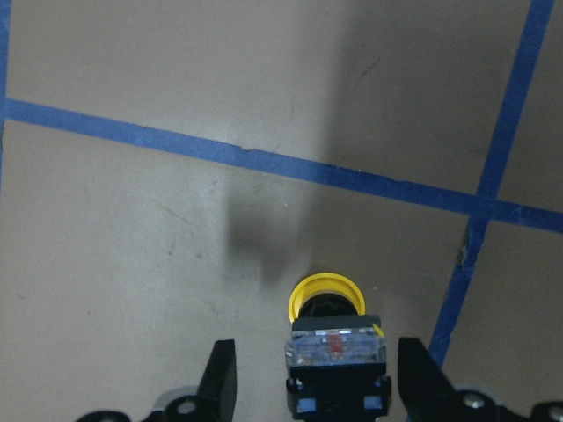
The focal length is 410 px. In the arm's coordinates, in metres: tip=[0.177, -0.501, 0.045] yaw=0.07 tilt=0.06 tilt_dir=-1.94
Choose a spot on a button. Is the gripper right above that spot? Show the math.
Button: pixel (327, 299)
Where the gripper would land: (315, 358)
Gap right in the image ≈ 0.007 m
Gap up in the image ≈ 0.013 m
Image right, in the arm's axes = (cos(yaw), sin(yaw)) = (cos(0.07), sin(0.07)) = (0.998, 0.070)
Image up, in the arm's axes = (-sin(yaw), cos(yaw)) = (-0.070, 0.998)
Move = gap right × image right + gap up × image up = 0.007 × (0.998, 0.070) + 0.013 × (-0.070, 0.998) = (0.006, 0.013) m
Goal = tip + move = (0.177, -0.501) + (0.006, 0.013) = (0.183, -0.488) m
Length of the move = √(0.006² + 0.013²) = 0.014 m
Lined up (within 0.02 m)? 0.014 < 0.02, so yes
